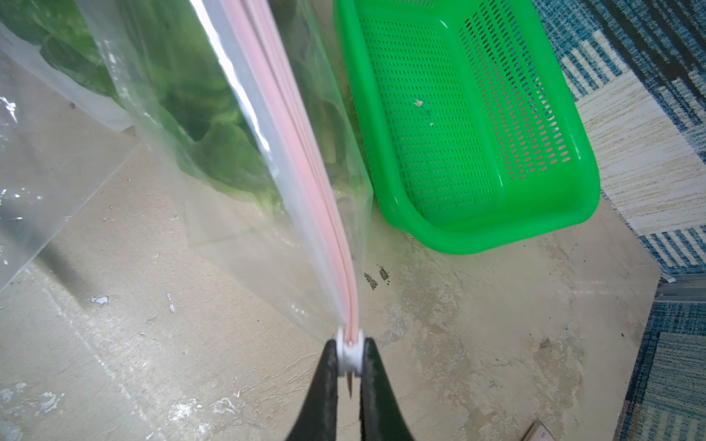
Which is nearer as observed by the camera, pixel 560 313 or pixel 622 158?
pixel 560 313

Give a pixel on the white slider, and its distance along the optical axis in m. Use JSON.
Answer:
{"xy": [348, 353], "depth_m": 0.088}

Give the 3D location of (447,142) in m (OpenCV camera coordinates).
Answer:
(0.142, -0.101, 0.356)

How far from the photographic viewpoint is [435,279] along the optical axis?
301 mm

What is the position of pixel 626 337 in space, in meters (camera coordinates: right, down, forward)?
(0.429, 0.172, 0.382)

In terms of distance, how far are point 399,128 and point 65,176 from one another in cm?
34.5

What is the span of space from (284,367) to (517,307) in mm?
302

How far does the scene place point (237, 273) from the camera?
0.24m

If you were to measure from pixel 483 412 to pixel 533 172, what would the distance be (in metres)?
0.28

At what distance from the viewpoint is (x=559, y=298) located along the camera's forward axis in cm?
35.7

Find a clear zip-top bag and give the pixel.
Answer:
(199, 183)

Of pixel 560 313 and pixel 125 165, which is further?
pixel 560 313

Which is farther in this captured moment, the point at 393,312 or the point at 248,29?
the point at 393,312

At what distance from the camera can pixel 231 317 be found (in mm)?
227

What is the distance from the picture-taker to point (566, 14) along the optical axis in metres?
0.37

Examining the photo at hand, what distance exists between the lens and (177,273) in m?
0.22

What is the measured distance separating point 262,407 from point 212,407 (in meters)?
0.04

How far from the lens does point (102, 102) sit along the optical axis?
9.20 inches

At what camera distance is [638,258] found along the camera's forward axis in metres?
0.44
